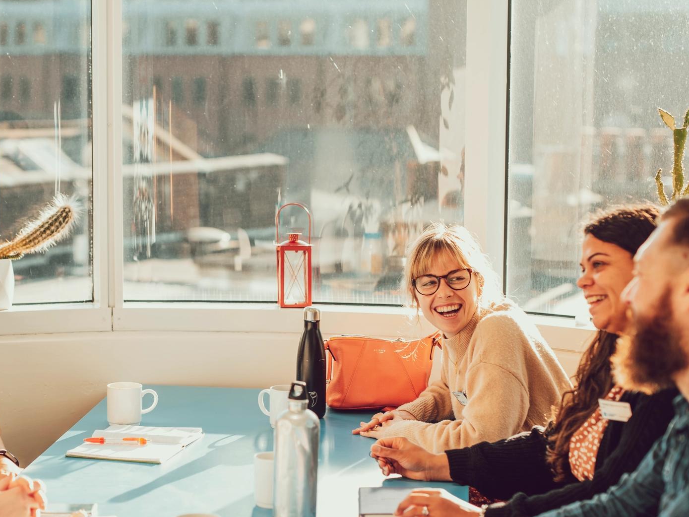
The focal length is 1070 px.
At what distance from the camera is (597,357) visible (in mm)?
2281

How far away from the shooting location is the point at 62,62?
362cm

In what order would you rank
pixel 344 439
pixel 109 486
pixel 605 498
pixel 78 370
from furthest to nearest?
pixel 78 370 → pixel 344 439 → pixel 109 486 → pixel 605 498

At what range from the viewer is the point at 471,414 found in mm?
2555

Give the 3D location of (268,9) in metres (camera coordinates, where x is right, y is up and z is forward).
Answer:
(-0.27, 0.88, 3.78)

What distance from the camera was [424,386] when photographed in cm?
320

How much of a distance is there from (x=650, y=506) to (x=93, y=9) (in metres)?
2.64

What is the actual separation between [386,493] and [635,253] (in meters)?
0.73

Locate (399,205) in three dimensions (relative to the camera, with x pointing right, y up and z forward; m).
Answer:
(0.19, 0.19, 3.78)

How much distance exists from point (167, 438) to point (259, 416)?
1.33 feet

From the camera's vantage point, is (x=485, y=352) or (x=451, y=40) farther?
(x=451, y=40)

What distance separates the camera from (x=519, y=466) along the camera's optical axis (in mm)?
2391

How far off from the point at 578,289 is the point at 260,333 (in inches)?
41.3

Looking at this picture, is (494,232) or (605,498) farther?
(494,232)

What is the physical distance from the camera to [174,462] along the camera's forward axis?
2.44 m

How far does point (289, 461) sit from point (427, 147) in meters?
1.99

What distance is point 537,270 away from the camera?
3.55 meters

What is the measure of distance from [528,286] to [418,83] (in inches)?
31.4

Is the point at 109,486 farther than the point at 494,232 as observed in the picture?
No

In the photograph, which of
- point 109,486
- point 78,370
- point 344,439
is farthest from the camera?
point 78,370

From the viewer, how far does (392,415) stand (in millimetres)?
2890

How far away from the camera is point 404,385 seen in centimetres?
312

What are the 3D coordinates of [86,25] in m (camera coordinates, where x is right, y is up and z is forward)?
(-0.89, 0.81, 3.65)
